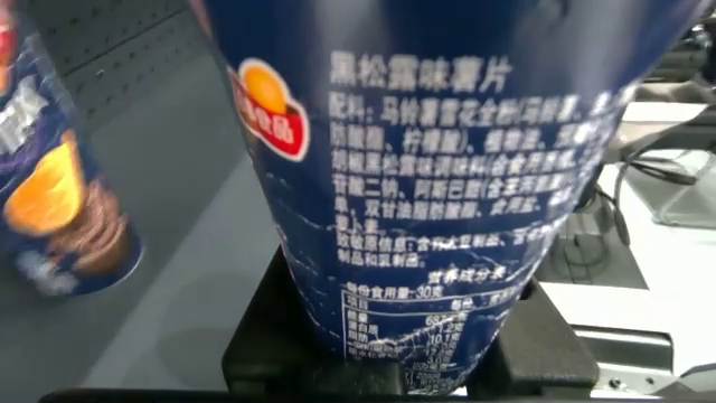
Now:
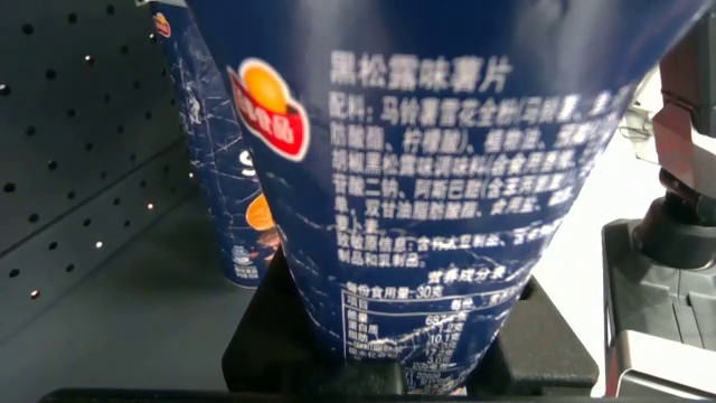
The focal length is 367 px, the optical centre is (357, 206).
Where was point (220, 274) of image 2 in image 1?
[34, 295]
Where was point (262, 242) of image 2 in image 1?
[58, 249]
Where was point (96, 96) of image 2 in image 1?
out of view
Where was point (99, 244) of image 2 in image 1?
out of view
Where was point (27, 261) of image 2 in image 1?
out of view
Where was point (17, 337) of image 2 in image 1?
out of view
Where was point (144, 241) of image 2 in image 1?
out of view
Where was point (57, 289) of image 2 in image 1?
out of view
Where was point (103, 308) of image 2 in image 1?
out of view
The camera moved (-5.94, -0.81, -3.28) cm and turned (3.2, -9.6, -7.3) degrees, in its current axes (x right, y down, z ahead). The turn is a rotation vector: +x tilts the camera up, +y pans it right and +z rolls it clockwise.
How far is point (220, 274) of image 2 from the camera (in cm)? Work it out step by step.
In image 1: (34, 295)
Lens distortion: small
Corrected for the turn = (34, 295) rotated by (-3.2, 9.6, 7.3) degrees = (119, 271)
Shift in x = 119 - 220 = -101 px
Pixels from centre = 119 - 357 = -238 px
Depth = (focal length * move right - pixels from centre * move ahead) / shift = (367 * (-5.94) - (-238) * (-3.28)) / (-101) = (-2179.98 - 780.64) / (-101) = -2960.62 / (-101) = 29.3 cm
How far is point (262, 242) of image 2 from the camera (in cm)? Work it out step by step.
In image 1: (58, 249)
Lens distortion: small
Corrected for the turn = (58, 249) rotated by (-3.2, 9.6, 7.3) degrees = (144, 233)
Shift in x = 144 - 262 = -118 px
Pixels from centre = 144 - 357 = -213 px
Depth = (focal length * move right - pixels from centre * move ahead) / shift = (367 * (-5.94) - (-213) * (-3.28)) / (-118) = (-2179.98 - 698.64) / (-118) = -2878.62 / (-118) = 24.4 cm
